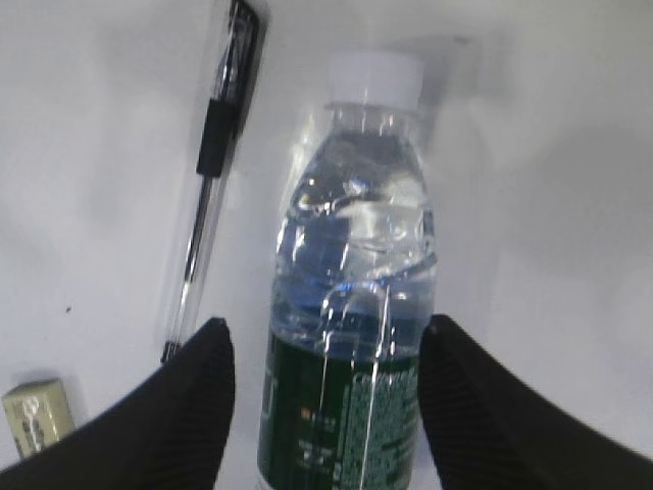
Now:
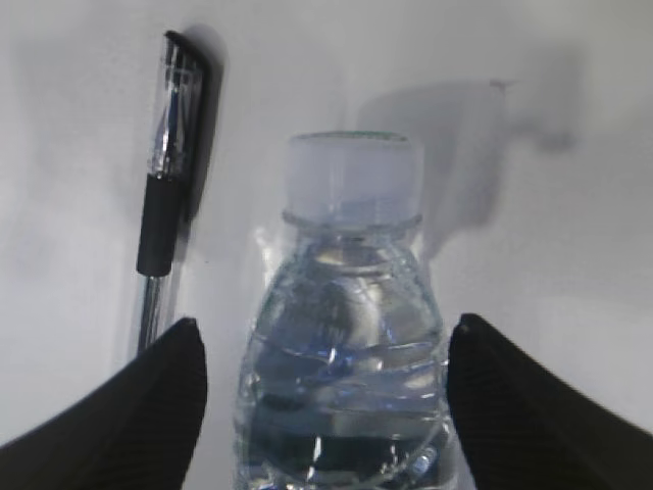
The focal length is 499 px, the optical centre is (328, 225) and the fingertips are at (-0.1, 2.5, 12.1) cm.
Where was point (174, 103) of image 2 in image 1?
[233, 45]
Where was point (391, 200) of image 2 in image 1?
[401, 92]
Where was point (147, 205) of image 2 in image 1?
[207, 122]
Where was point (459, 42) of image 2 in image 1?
out of view
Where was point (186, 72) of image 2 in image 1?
[242, 23]
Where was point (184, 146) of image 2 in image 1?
[237, 79]
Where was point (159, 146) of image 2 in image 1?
[220, 76]
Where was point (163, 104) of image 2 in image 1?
[225, 45]
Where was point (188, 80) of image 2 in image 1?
[243, 29]
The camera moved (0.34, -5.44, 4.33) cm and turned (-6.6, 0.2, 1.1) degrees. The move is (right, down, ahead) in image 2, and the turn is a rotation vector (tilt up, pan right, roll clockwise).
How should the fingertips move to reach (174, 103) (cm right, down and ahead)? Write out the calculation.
Same point in image 1: (233, 45)
Lens distortion: small
With the camera's turn undone = (233, 45) rotated by (6.6, -0.2, -1.1) degrees = (222, -21)
Shift in y = -21 - 103 = -124 px
Pixels from centre = -21 - 225 = -246 px
Depth = (focal length * move down - pixels from centre * move ahead) / shift = (499 * (-5.44) - (-246) * 4.33) / (-124) = (-2714.56 - (-1065.18)) / (-124) = -1649.38 / (-124) = 13.3 cm
Right of the camera = (x - centre x) * depth / focal length = (174 - 328) * 13.3 / 499 = -4.1 cm
Down from the camera = (y - centre y) * depth / focal length = (103 - 225) * 13.3 / 499 = -3.3 cm
From the fingertips = (right, down, depth) - fingertips = (-4.1, -3.3, 13.3) - (-0.1, 2.5, 12.1) = (-4.0, -5.8, 1.2) cm
Would the fingertips close on that exact spot? no
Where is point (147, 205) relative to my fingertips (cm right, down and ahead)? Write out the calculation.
Same point in image 1: (207, 122)
Lens distortion: small
With the camera's turn undone = (207, 122) rotated by (6.6, -0.2, -1.1) degrees = (199, 63)
Shift in y = 63 - 205 = -142 px
Pixels from centre = 63 - 225 = -162 px
Depth = (focal length * move down - pixels from centre * move ahead) / shift = (499 * (-5.44) - (-162) * 4.33) / (-142) = (-2714.56 - (-701.46)) / (-142) = -2013.1 / (-142) = 14.2 cm
Right of the camera = (x - centre x) * depth / focal length = (147 - 328) * 14.2 / 499 = -5.2 cm
Down from the camera = (y - centre y) * depth / focal length = (205 - 225) * 14.2 / 499 = -0.6 cm
From the fingertips = (right, down, depth) - fingertips = (-5.2, -0.6, 14.2) - (-0.1, 2.5, 12.1) = (-5.1, -3.1, 2.1) cm
Would the fingertips close on that exact spot? no
